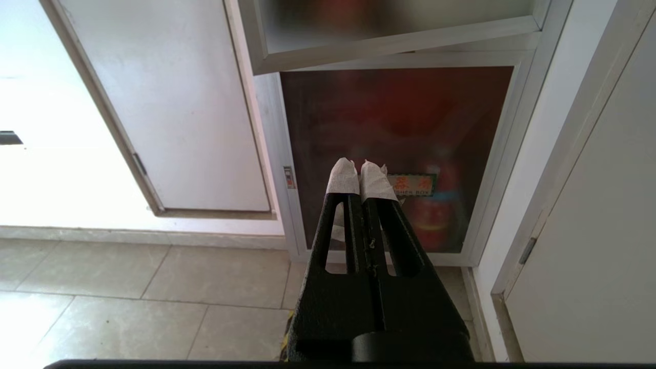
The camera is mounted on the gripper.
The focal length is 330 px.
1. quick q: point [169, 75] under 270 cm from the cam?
Yes
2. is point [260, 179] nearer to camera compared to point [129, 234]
Yes
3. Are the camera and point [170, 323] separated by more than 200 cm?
No
